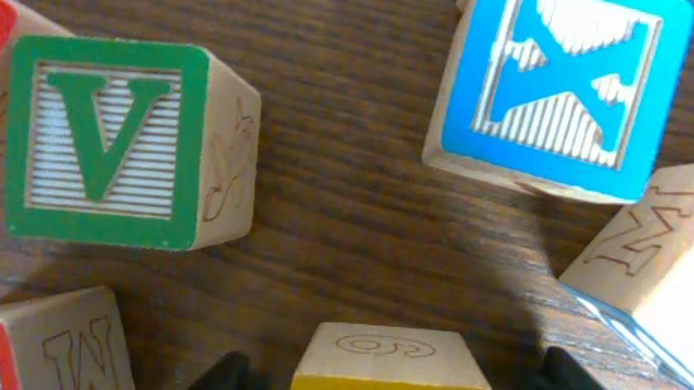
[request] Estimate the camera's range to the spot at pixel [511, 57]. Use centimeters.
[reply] 7.0 cm
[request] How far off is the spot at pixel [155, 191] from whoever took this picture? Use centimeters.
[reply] 7.3 cm
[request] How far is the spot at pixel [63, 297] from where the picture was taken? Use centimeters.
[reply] 9.1 cm
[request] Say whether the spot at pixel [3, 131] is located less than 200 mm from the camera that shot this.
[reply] yep
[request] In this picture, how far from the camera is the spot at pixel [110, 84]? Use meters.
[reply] 0.074 m
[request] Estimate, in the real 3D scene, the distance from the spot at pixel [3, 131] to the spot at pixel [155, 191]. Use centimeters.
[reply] 3.2 cm
